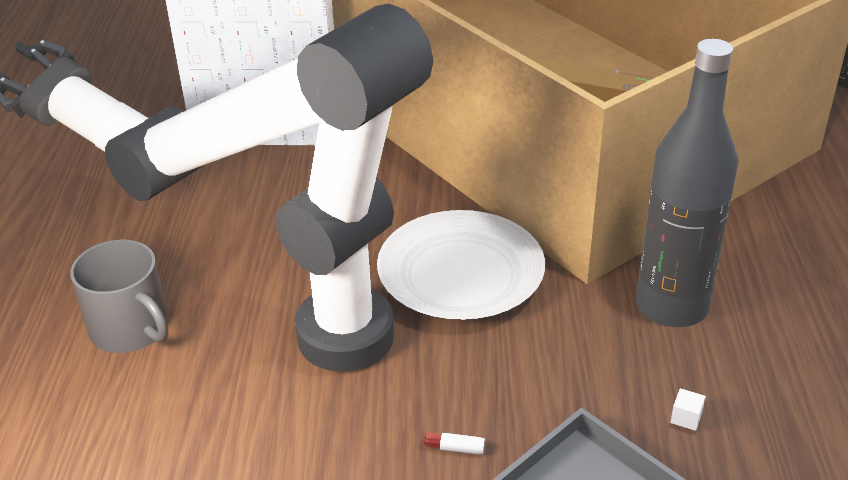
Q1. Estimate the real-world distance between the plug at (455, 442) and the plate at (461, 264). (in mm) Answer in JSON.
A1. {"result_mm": 256}

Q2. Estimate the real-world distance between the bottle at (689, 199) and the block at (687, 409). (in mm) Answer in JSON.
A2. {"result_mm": 193}

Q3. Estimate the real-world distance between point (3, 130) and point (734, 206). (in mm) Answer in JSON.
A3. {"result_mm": 928}

